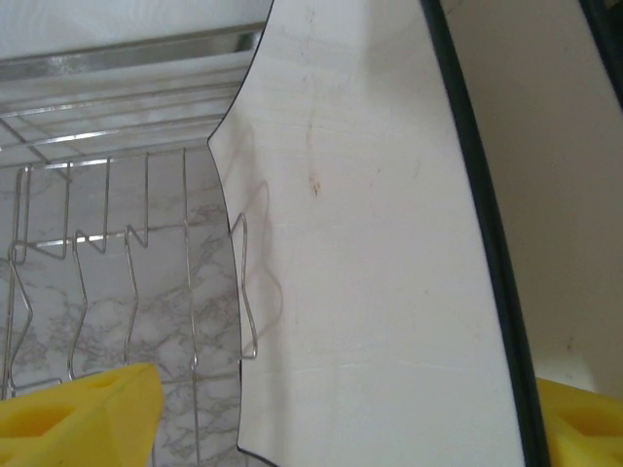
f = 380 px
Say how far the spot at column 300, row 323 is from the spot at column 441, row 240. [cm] 10.0 centimetres.
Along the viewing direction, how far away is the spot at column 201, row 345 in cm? 28.5 centimetres.
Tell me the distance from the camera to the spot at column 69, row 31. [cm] 20.4 centimetres.
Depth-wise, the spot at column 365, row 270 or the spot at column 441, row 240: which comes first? The spot at column 441, row 240.
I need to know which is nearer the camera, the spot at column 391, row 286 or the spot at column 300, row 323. The spot at column 391, row 286.
